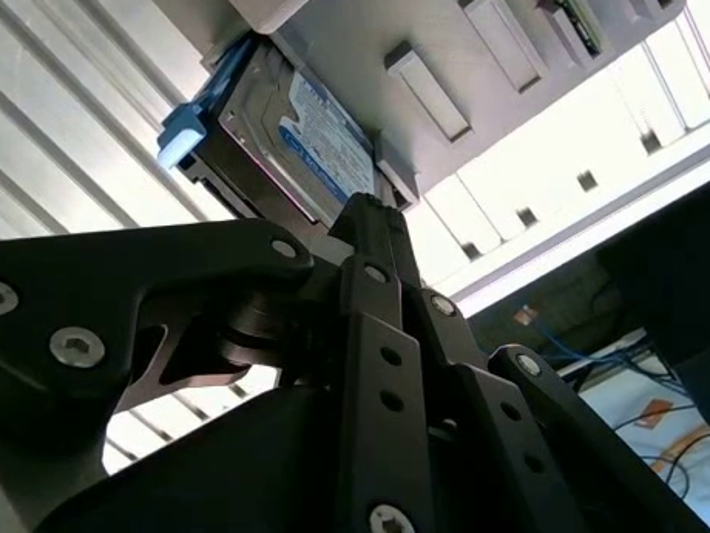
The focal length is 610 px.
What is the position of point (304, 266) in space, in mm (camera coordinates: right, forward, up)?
(-9, 112, 0)

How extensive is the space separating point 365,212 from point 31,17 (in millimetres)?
263

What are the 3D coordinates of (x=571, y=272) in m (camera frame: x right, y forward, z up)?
(0.504, 1.445, -0.015)

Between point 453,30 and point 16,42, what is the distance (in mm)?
232

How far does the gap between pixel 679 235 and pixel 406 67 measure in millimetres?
1180

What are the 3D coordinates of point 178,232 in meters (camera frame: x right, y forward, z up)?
(-0.030, 0.103, 0.006)

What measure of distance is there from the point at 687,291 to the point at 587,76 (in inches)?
39.36

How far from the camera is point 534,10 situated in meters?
0.308

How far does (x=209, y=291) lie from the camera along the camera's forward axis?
10.0 cm

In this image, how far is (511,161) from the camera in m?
0.363

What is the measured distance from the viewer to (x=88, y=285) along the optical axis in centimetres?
8.4

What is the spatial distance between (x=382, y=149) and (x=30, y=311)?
26.9cm

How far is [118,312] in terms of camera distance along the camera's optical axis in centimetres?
8.2

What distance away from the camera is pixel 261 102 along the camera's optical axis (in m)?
0.223

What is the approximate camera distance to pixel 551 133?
35.4 centimetres

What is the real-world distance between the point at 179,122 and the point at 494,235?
9.95 inches

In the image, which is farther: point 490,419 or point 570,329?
point 570,329

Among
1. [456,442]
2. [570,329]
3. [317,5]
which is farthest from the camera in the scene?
[570,329]

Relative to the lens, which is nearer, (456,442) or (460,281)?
(456,442)

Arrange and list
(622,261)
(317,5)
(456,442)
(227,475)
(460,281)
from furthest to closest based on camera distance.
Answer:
1. (622,261)
2. (460,281)
3. (317,5)
4. (456,442)
5. (227,475)

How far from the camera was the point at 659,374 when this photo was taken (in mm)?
1383

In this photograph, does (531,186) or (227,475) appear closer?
(227,475)

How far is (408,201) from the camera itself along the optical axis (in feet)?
1.072
